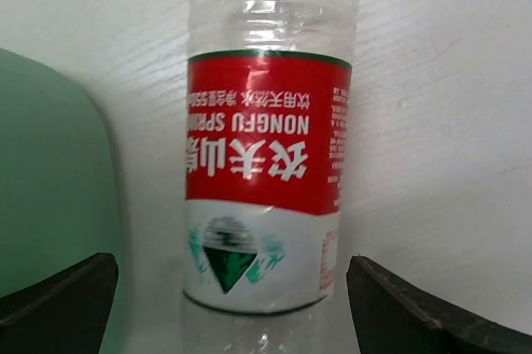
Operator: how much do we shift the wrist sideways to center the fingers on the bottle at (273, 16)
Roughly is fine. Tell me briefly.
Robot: 14 mm right.
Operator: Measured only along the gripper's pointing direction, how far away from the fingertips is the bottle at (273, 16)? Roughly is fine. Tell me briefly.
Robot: Estimated 51 mm.
